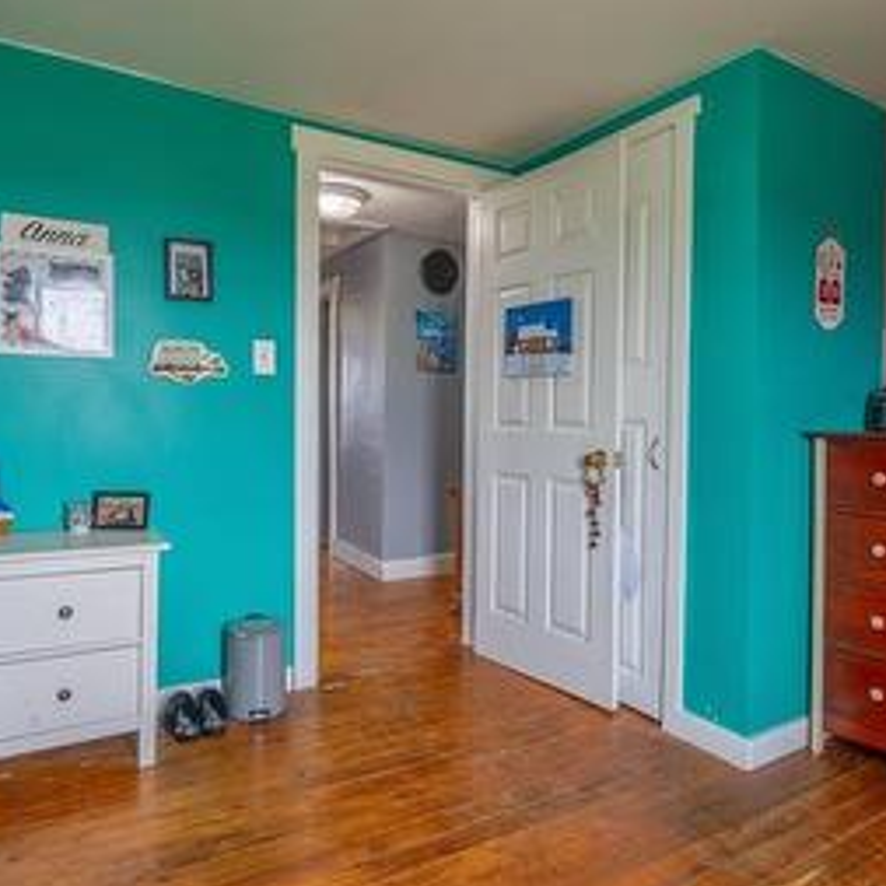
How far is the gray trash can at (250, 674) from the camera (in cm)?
252.3
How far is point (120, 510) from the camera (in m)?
2.479
